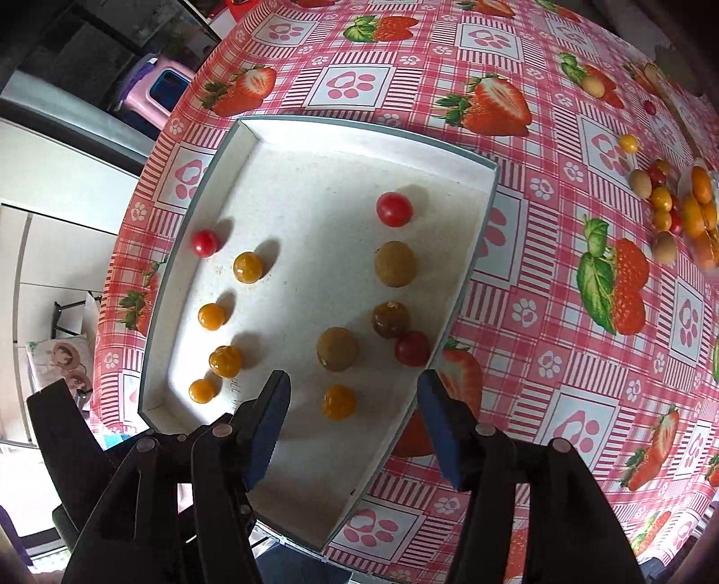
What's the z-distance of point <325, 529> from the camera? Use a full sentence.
The distance between the lens and point <325, 529> is 16.4 cm.
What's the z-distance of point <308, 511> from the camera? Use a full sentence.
The distance between the lens and point <308, 511> is 17.7 cm.
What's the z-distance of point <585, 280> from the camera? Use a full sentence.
The distance between the lens and point <585, 280> is 14.2 cm.
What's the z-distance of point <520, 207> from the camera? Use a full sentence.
The distance between the lens and point <520, 207> is 15.7 cm.
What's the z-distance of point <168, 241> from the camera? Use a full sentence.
The distance between the lens and point <168, 241> is 22.0 cm.
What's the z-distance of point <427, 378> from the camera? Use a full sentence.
The distance between the lens and point <427, 378> is 11.0 cm.
